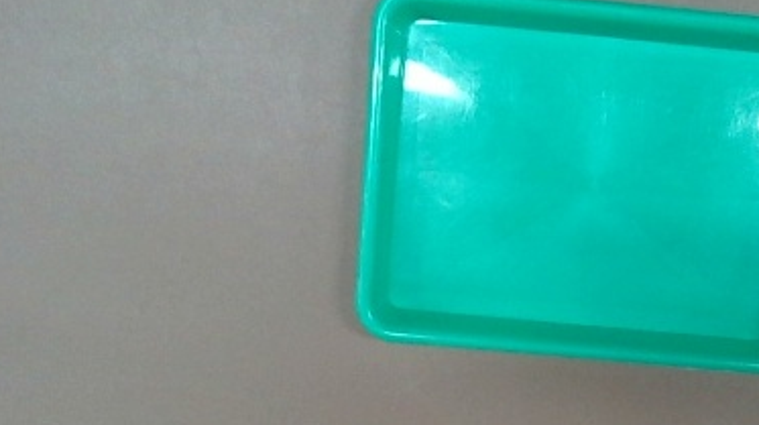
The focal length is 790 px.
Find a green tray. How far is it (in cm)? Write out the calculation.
Pixel: (601, 177)
Opposite edges: (585, 356), (617, 3)
Size in the image = sqrt((617 - 585)**2 + (356 - 3)**2) = 354 px
Physical size ~ 25.0 cm
Distance = focal length * physical size / size in the image = 790 * 25.0 / 354 = 55.8 cm
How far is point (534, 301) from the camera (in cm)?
60.4
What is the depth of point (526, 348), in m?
0.589
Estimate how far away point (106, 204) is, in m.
0.584
